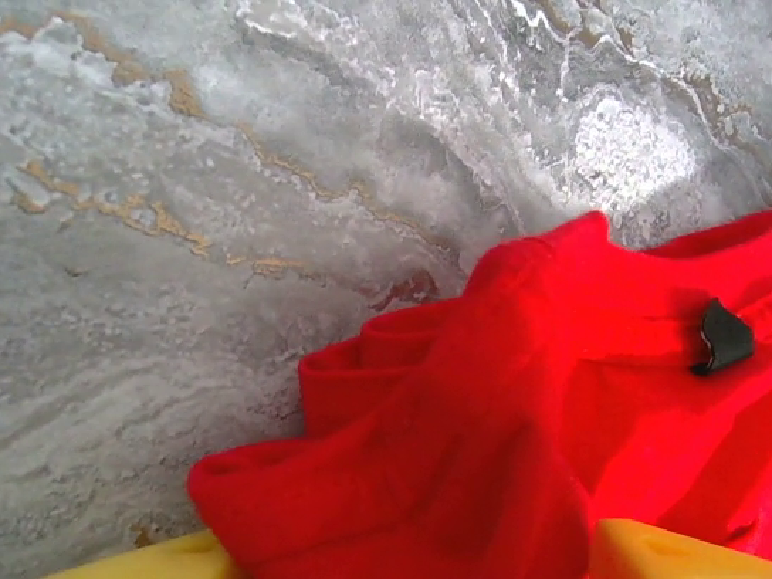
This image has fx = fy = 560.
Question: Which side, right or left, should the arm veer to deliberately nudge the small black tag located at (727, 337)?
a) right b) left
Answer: a

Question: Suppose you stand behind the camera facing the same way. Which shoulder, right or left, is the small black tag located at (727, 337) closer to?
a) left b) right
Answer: b

